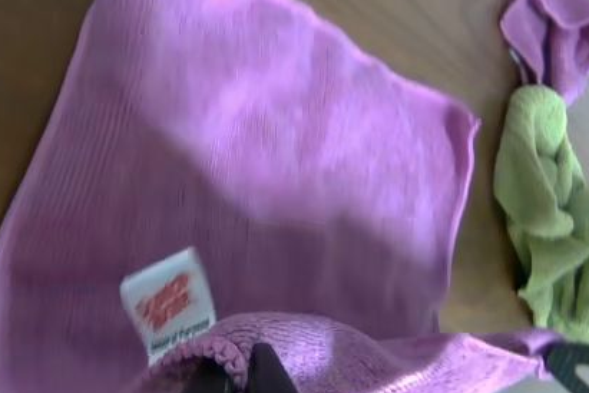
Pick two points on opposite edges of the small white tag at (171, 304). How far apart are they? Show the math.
Real span ≈ 3.2 cm
Opposite edges: (134, 322), (208, 288)
Span in the image = √((208 - 134)² + (322 - 288)²) = 81 px
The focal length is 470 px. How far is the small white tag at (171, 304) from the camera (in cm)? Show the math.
Distance from the camera = focal length · real span / span in the image = 470 · 3.2 / 81 = 18.6 cm
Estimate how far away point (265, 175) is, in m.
0.219
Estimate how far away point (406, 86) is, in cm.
29.8
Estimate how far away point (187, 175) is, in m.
0.189
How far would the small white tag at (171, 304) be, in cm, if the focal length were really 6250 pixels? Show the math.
Distance from the camera = focal length · real span / span in the image = 6250 · 3.2 / 81 = 246.9 cm
